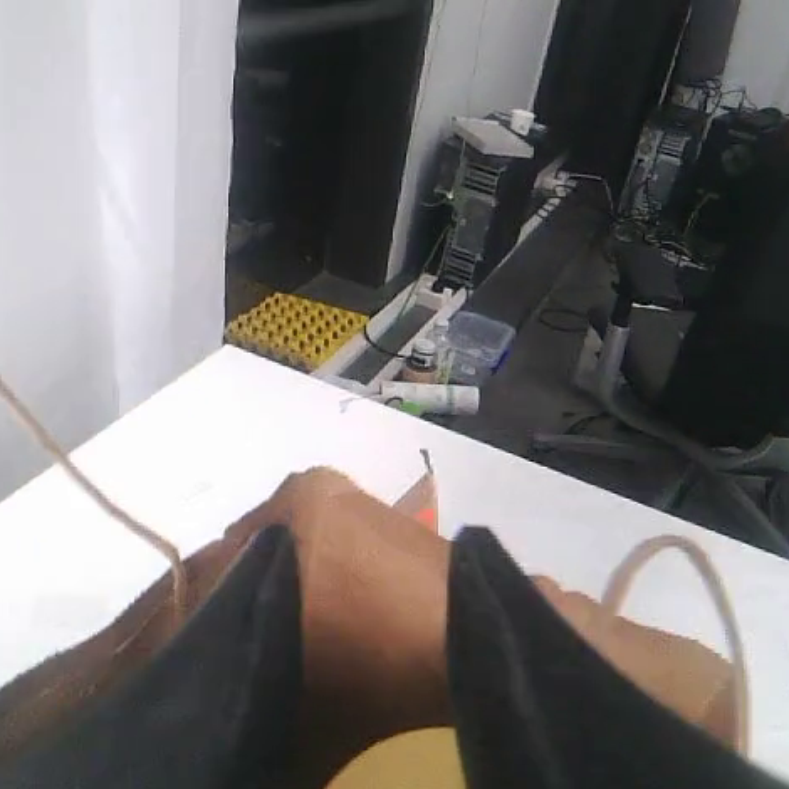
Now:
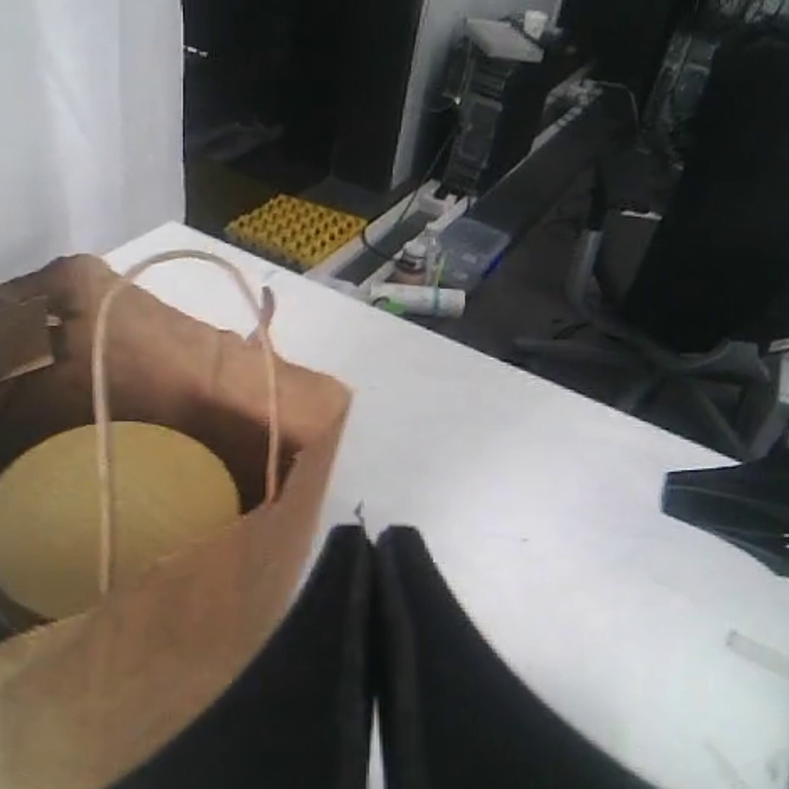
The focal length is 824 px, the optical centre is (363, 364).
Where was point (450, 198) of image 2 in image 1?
[447, 292]
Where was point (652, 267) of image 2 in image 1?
[687, 364]
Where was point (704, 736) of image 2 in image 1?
out of view
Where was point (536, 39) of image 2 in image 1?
[524, 136]
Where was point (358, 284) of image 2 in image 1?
[366, 383]
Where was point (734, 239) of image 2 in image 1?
[775, 334]
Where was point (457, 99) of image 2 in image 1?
[450, 195]
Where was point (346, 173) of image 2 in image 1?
[340, 269]
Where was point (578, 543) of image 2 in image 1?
[786, 735]
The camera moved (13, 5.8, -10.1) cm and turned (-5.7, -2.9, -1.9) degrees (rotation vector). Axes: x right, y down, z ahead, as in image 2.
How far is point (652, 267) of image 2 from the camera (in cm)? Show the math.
Match in image 1: (687, 364)
Lens distortion: small
Corrected for the turn = (687, 364) rotated by (5.7, 2.9, 1.9) degrees = (739, 293)
Parallax in x = 739 - 652 = 87 px
Pixels from centre = 739 - 363 = 376 px
Depth = (focal length × move right - pixels from centre × move ahead) / parallax = (824 × 13 - 376 × (-10.1)) / 87 = (10712 - (-3797.6)) / 87 = 14509.6 / 87 = 166.8 cm
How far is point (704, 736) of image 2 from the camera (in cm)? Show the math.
Match in image 1: out of view, so can't triangulate
Estimated depth ≈ 54.2 cm
